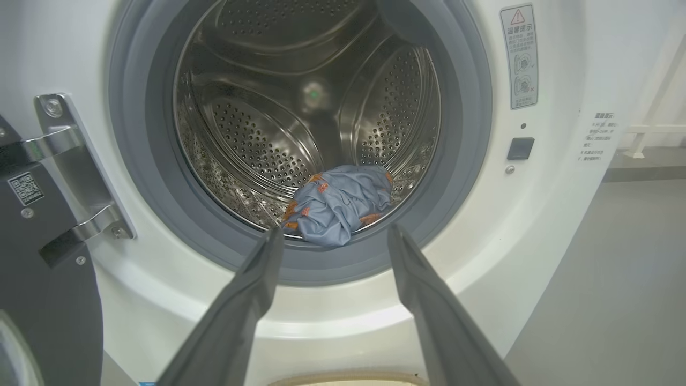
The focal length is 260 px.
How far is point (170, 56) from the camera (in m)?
0.207
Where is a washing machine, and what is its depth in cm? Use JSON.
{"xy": [552, 225], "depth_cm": 27.7}
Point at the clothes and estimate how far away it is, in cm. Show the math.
Location: (340, 203)
Opposite edges: (314, 176), (357, 229)
Apparent span = √((357 − 314)² + (229 − 176)²) = 68 px
Physical span ≈ 10.0 cm
Depth = focal length × physical span / apparent span = 260 × 10.0 / 68 = 38.2 cm
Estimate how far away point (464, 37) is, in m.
0.197
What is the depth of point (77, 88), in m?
0.189
